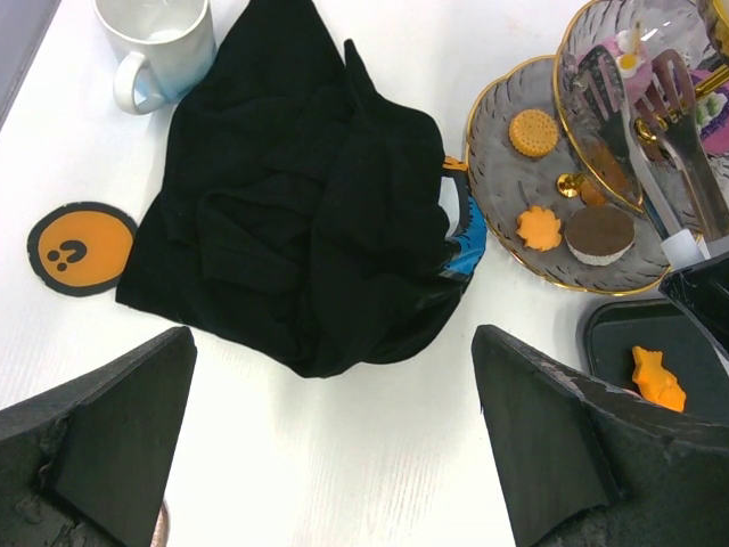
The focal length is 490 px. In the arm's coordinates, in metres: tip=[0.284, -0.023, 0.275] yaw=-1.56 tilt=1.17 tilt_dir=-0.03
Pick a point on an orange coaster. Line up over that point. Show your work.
Orange coaster: pixel (81, 238)
Spot straight below the gripper: (299, 389)
Gap right in the picture ~ -0.185 m
Gap up in the picture ~ 0.121 m
Picture right, in the arm's axes = (cos(yaw), sin(yaw)) = (cos(-1.56), sin(-1.56)) = (0.011, -1.000)
Picture up, in the arm's axes = (-sin(yaw), cos(yaw)) = (1.000, 0.011)
Move = gap right * picture right + gap up * picture up = -0.185 * (0.011, -1.000) + 0.121 * (1.000, 0.011) = (0.119, 0.186) m
Target = tip + move = (0.284, -0.023) + (0.119, 0.186) = (0.403, 0.163) m
Length of the move = sqrt(0.119**2 + 0.186**2) = 0.221 m
Lined up already (within 0.02 m)? 0.221 >= 0.02, so no
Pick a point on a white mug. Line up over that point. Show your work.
White mug: pixel (172, 56)
Spot straight below the gripper: (299, 389)
Gap right in the picture ~ -0.108 m
Gap up in the picture ~ 0.251 m
Picture right, in the arm's axes = (cos(yaw), sin(yaw)) = (cos(-1.56), sin(-1.56)) = (0.011, -1.000)
Picture up, in the arm's axes = (-sin(yaw), cos(yaw)) = (1.000, 0.011)
Move = gap right * picture right + gap up * picture up = -0.108 * (0.011, -1.000) + 0.251 * (1.000, 0.011) = (0.250, 0.111) m
Target = tip + move = (0.284, -0.023) + (0.250, 0.111) = (0.534, 0.088) m
Length of the move = sqrt(0.250**2 + 0.111**2) = 0.274 m
Lined up already (within 0.02 m)? 0.274 >= 0.02, so no
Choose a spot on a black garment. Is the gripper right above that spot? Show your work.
Black garment: pixel (289, 255)
Spot straight below the gripper: (299, 389)
Gap right in the picture ~ -0.011 m
Gap up in the picture ~ 0.098 m
Picture right, in the arm's axes = (cos(yaw), sin(yaw)) = (cos(-1.56), sin(-1.56)) = (0.011, -1.000)
Picture up, in the arm's axes = (-sin(yaw), cos(yaw)) = (1.000, 0.011)
Move = gap right * picture right + gap up * picture up = -0.011 * (0.011, -1.000) + 0.098 * (1.000, 0.011) = (0.098, 0.012) m
Target = tip + move = (0.284, -0.023) + (0.098, 0.012) = (0.382, -0.011) m
Length of the move = sqrt(0.098**2 + 0.012**2) = 0.099 m
Lined up (within 0.02 m)? 0.099 >= 0.02, so no
